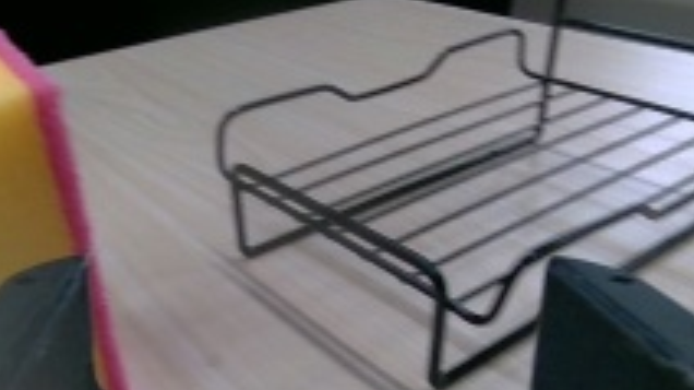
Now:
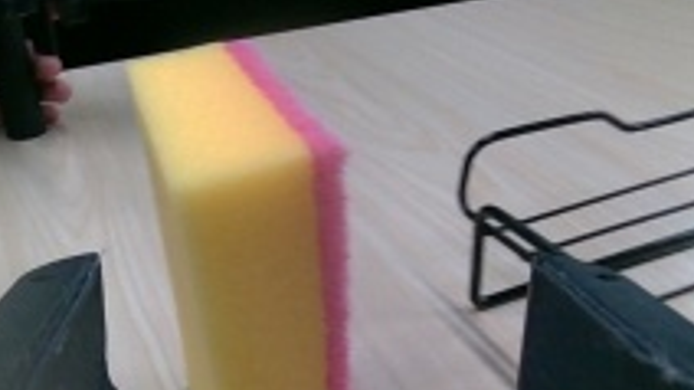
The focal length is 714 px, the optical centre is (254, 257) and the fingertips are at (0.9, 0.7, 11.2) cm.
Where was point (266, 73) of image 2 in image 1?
[6, 47]
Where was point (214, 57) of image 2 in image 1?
out of view
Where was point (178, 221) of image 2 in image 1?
out of view
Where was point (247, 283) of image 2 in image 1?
out of view
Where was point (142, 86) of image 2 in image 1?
out of view
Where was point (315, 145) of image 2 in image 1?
[35, 86]
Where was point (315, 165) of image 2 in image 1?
[37, 101]
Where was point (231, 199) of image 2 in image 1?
out of view
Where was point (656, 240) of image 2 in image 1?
[382, 185]
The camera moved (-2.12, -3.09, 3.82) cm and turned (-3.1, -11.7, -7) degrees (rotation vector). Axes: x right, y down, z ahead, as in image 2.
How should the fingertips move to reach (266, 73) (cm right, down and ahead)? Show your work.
Same point in image 1: (6, 47)
Lens distortion: small
Corrected for the turn = (6, 47) rotated by (3.1, 11.7, 7) degrees = (186, -5)
Disparity in x = 186 − 266 = -80 px
Pixels from centre = 186 − 254 = -68 px
Depth = (focal length × move right − pixels from centre × move ahead) / disparity = (714 × (-2.12) − (-68) × 3.82) / (-80) = (-1513.68 − (-259.76)) / (-80) = -1253.92 / (-80) = 15.7 cm
Right of the camera = (x − centre x) × depth / focal length = (266 − 254) × 15.7 / 714 = 0.3 cm
Down from the camera = (y − centre y) × depth / focal length = (73 − 257) × 15.7 / 714 = -4.0 cm
Offset = (right, down, depth) − fingertips = (0.3, -4.0, 15.7) − (0.9, 0.7, 11.2) = (-0.6, -4.7, 4.5) cm
Between the fingers? no
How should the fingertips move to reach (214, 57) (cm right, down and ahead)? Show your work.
Same point in image 1: out of view, so can't triangulate
Estimated depth ≈ 17.0 cm
Right of the camera = (x − centre x) × depth / focal length = (214 − 254) × 17.0 / 714 = -1.0 cm
Down from the camera = (y − centre y) × depth / focal length = (57 − 257) × 17.0 / 714 = -4.8 cm
Offset = (right, down, depth) − fingertips = (-1.0, -4.8, 17.0) − (0.9, 0.7, 11.2) = (-1.9, -5.5, 5.8) cm
Between the fingers? no
